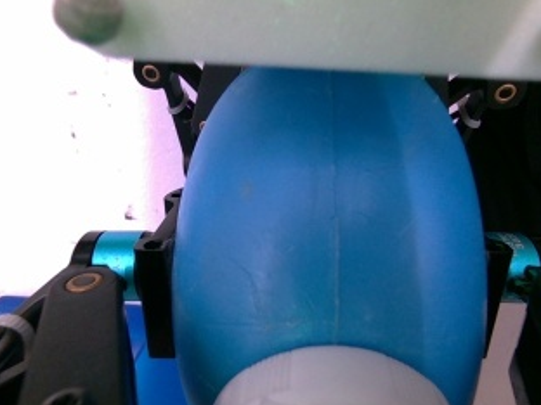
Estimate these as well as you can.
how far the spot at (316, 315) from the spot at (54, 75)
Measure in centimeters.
Around 30 cm.
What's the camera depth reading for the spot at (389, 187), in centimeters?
Around 6 cm.
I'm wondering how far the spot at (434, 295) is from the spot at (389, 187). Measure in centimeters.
Around 2 cm.
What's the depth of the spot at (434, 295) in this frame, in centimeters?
Around 6 cm.
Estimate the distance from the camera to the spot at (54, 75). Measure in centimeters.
Around 28 cm.
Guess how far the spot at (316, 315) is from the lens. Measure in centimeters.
Around 6 cm.
